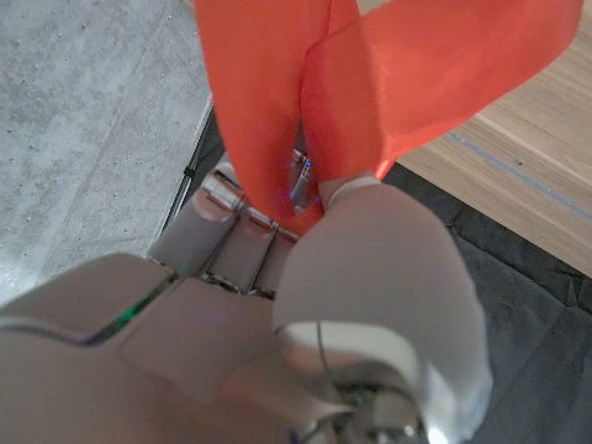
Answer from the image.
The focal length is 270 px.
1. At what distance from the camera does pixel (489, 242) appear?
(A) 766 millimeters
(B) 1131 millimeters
(A)
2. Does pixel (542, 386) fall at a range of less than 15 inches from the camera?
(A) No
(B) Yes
(A)
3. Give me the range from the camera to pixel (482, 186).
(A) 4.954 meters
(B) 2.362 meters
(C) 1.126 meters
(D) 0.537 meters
(D)
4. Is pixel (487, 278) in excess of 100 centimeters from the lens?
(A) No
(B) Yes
(A)
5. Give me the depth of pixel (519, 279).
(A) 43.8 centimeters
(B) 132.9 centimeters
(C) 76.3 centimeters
(C)
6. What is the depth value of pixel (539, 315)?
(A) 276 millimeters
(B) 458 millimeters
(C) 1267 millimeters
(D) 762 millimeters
(D)
